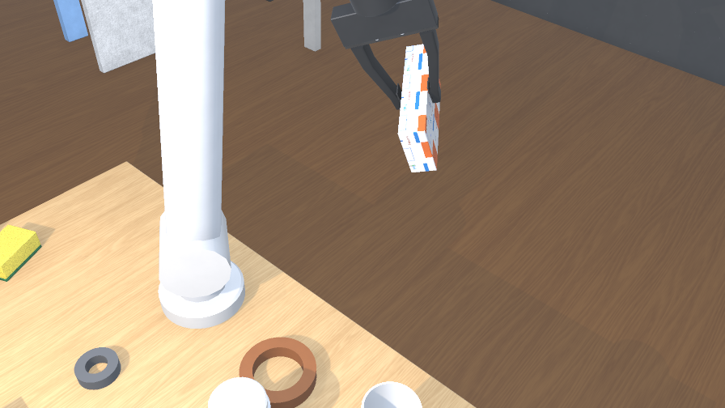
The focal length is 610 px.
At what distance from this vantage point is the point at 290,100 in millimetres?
2673

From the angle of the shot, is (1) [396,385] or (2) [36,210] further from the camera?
(2) [36,210]

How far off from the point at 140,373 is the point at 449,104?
204.0 cm

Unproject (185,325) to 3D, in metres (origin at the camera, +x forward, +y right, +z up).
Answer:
(0.983, -0.284, -0.196)

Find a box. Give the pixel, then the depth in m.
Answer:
(418,113), 0.826 m

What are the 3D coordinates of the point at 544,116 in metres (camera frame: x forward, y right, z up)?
(2.663, 0.791, 0.382)

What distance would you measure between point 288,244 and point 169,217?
3.693 feet

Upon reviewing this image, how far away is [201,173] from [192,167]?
0.056ft

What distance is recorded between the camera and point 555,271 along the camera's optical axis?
77.15 inches

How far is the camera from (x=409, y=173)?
231.5cm

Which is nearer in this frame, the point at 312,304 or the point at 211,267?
the point at 211,267

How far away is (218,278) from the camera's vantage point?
3.078 feet

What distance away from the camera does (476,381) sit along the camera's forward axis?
1.640m

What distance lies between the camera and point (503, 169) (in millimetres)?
2359

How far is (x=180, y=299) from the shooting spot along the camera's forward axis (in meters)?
0.989

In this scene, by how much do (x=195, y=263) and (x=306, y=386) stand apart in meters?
0.243

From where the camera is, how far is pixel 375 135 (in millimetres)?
2498

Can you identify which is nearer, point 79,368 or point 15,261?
point 79,368
